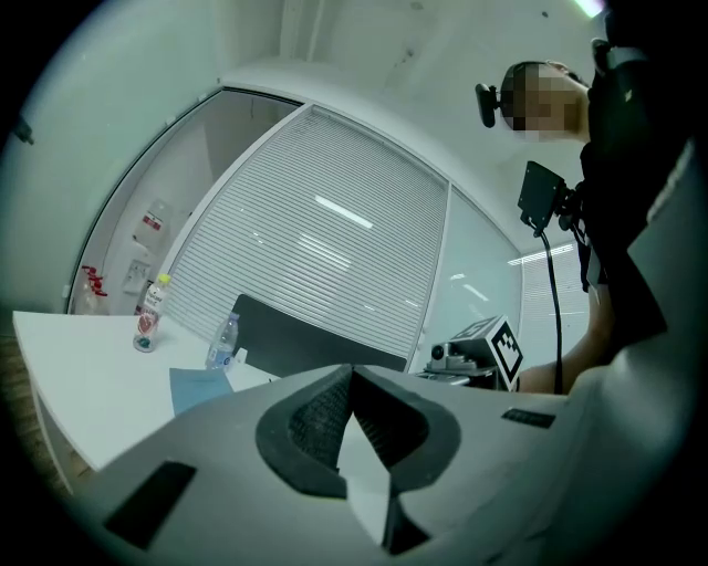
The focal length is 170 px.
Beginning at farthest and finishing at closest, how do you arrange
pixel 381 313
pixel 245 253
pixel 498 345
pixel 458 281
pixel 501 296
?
pixel 501 296, pixel 458 281, pixel 381 313, pixel 245 253, pixel 498 345

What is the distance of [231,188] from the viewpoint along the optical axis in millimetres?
674

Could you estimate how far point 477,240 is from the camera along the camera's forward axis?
1.157 metres

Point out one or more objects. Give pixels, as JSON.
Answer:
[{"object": "notebook", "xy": [200, 388]}]

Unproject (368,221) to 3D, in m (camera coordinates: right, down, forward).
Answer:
(0.090, -0.325, 0.861)

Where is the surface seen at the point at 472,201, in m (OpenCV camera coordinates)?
(1.052, -0.703, 1.186)

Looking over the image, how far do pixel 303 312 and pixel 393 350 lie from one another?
1.550 ft

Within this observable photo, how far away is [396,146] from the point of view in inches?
40.90

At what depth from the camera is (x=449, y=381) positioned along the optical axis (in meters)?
0.132

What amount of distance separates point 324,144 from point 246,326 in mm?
1114

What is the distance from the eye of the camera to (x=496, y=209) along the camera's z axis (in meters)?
1.327

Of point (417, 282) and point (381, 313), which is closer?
point (381, 313)

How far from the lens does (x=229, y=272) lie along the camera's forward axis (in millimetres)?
627

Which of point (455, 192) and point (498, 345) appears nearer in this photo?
point (498, 345)

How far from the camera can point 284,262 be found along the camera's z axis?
0.705 meters

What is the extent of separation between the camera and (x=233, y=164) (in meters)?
0.661

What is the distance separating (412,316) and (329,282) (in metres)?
0.468

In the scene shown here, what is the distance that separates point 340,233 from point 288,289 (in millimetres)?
362
